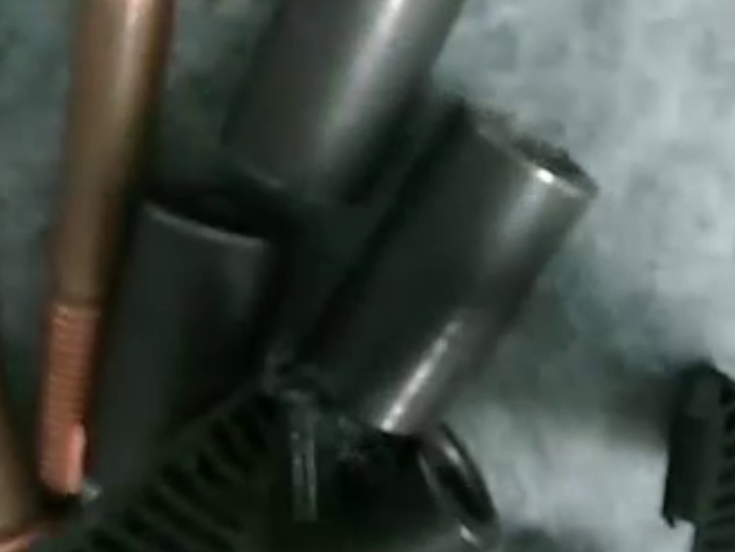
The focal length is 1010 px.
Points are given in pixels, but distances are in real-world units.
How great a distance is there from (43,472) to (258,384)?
3.4cm

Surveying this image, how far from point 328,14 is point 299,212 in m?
0.030

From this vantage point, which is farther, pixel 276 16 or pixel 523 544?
pixel 523 544

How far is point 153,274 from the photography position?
0.372 feet

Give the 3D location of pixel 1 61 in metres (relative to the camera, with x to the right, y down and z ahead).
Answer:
(-0.045, -0.027, 0.126)

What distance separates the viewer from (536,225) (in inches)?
4.13

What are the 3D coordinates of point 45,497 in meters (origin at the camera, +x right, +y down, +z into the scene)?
(-0.042, 0.029, 0.137)

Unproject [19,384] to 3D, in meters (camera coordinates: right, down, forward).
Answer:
(-0.046, 0.014, 0.138)

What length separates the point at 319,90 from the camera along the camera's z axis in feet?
0.343

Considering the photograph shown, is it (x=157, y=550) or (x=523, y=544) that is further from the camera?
(x=523, y=544)

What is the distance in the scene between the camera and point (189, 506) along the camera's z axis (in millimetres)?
101

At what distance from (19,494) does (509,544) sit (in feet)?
0.206

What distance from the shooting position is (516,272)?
4.24 inches

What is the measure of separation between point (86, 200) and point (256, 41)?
0.089 ft

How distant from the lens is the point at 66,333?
12.4cm

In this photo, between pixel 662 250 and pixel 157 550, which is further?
pixel 662 250

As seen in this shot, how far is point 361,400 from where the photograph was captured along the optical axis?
11.4 cm

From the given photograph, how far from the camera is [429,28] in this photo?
0.343 ft

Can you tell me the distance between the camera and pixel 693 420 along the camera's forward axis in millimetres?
107

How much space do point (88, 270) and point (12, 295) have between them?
0.063 ft
